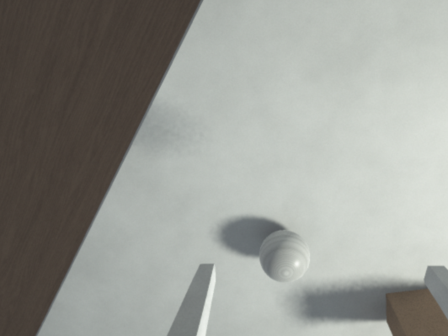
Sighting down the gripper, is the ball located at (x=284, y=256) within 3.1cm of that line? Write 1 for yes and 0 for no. 0
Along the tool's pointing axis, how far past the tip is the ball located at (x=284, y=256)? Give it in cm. 7.6cm
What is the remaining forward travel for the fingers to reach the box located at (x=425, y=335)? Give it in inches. 2.5in
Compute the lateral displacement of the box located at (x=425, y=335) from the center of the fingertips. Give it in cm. right: 10.8cm
